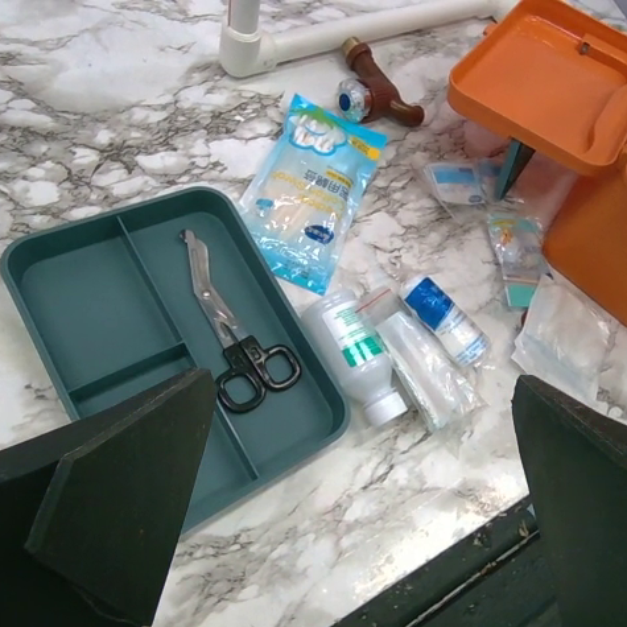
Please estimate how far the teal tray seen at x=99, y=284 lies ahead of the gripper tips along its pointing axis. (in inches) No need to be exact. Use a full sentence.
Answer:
Only counting the approach direction, the teal tray seen at x=99, y=284 is forward of the fingertip plane by 7 in.
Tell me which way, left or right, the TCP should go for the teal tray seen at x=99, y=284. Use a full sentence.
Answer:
Relative to my fingers, the teal tray seen at x=99, y=284 is on my left.
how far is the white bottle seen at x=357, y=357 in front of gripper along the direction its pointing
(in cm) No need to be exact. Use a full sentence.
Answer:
For the fingertips to be even with the white bottle seen at x=357, y=357, the arm must advance 13 cm.
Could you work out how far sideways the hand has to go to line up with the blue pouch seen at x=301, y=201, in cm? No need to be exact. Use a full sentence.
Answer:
Centering the tool tip on the blue pouch seen at x=301, y=201 calls for a sideways translation of 6 cm left.
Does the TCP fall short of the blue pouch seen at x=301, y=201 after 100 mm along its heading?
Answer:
yes
